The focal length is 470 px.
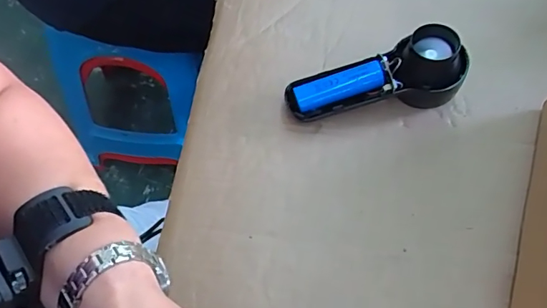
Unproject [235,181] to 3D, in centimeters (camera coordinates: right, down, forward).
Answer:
(-2.9, 2.1, 36.6)

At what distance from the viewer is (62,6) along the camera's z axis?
682 millimetres

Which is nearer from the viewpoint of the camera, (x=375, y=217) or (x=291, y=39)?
(x=375, y=217)

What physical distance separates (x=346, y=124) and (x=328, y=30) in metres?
0.109

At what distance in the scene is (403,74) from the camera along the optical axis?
0.387 metres

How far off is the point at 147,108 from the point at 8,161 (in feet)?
3.450

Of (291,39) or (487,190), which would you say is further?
(291,39)

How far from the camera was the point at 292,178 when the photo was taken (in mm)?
368

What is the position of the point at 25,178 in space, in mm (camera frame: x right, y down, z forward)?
(-146, 15, 277)

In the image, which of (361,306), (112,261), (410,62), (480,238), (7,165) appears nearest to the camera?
(112,261)

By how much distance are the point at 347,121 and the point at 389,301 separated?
15.1cm

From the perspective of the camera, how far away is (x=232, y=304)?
317mm

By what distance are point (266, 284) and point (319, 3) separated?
0.938 ft

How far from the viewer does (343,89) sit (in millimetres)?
381

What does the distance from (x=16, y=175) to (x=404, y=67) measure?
0.960 ft

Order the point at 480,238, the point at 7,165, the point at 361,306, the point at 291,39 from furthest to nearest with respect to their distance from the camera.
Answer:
the point at 291,39 → the point at 480,238 → the point at 361,306 → the point at 7,165

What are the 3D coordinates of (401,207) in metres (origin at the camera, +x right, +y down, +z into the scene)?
(0.097, 0.040, 0.357)

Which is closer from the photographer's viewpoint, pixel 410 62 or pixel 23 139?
pixel 23 139

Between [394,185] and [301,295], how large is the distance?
11.3 centimetres

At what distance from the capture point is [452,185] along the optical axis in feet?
1.219

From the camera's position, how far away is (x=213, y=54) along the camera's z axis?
1.417 ft

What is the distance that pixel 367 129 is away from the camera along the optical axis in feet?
1.292

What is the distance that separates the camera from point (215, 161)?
374mm
